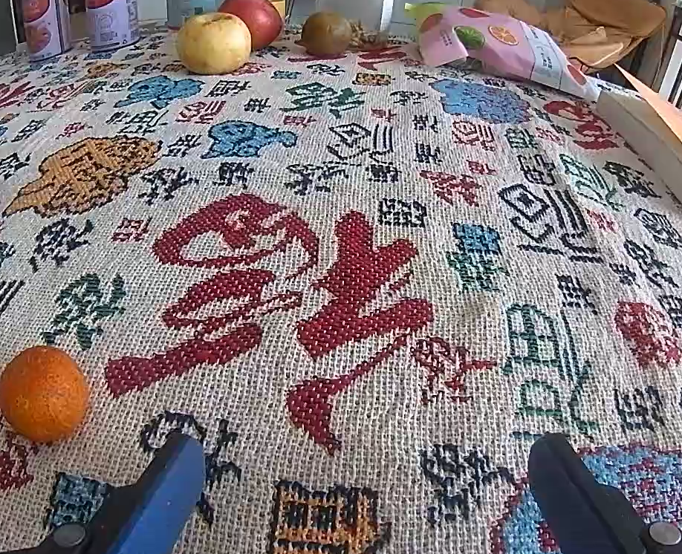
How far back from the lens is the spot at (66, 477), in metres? Roughly 0.114 m from the viewpoint.
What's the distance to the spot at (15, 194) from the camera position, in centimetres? 22.6 cm.
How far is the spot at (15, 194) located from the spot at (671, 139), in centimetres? 47.8 cm or so.
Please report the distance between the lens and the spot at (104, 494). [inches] Roughly 4.4 in from the viewpoint.
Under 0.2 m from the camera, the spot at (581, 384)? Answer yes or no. yes
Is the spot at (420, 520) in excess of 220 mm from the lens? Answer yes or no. no
